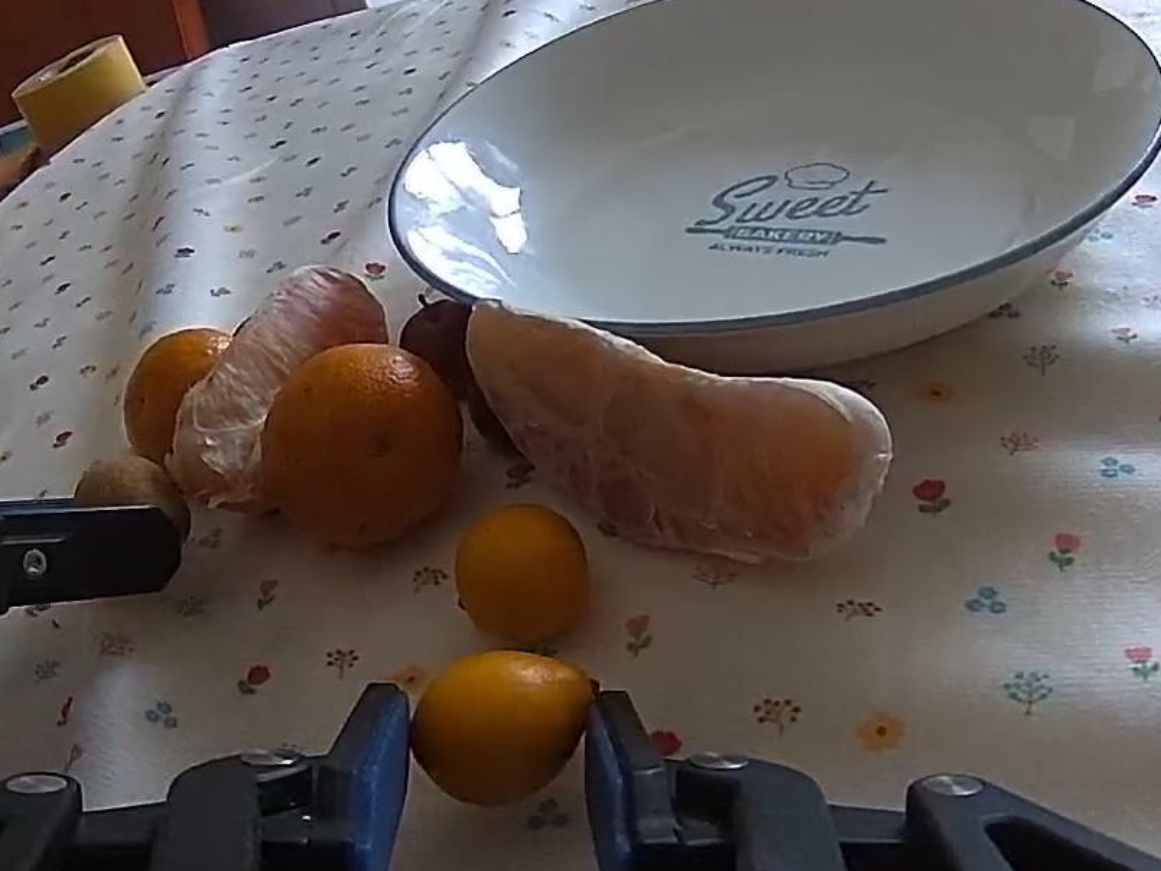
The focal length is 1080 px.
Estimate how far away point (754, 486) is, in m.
0.172
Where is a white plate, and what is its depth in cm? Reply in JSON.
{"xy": [805, 166], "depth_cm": 28.9}
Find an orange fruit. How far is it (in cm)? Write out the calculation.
Pixel: (364, 434)
Edge pixels: (362, 344), (362, 546)
Size in the image = 546 - 344 = 202 px
Real size: about 4.2 cm
Distance from the camera = focal length * real size / size in the image = 1080 * 4.2 / 202 = 22.5 cm
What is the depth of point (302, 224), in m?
0.385
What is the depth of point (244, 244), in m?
0.383
